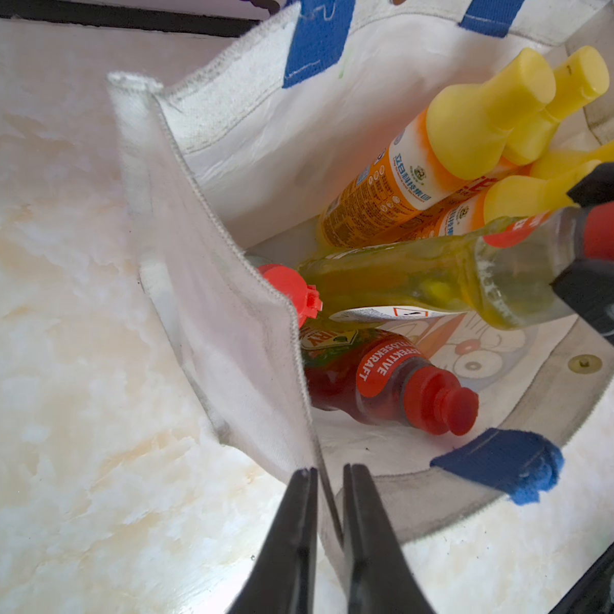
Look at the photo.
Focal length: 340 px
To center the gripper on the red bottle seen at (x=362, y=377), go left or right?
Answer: Right.
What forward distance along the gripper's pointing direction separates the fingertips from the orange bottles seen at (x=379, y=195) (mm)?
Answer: ~209 mm.
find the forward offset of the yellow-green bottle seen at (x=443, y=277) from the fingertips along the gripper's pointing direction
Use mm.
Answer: ~72 mm.
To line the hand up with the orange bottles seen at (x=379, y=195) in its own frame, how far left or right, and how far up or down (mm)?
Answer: 42 mm right, 32 mm up.
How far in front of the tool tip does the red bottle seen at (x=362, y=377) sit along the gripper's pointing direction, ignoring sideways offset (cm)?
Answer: ~8.3 cm.
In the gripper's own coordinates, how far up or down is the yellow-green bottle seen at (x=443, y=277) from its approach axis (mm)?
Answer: 28 mm up.
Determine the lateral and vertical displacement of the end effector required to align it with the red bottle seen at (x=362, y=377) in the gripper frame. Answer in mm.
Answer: 19 mm right, 32 mm down.
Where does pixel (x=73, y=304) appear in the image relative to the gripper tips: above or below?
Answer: Above.
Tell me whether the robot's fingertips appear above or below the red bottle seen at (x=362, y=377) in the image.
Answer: Below.
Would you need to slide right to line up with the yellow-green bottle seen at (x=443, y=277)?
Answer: Yes.
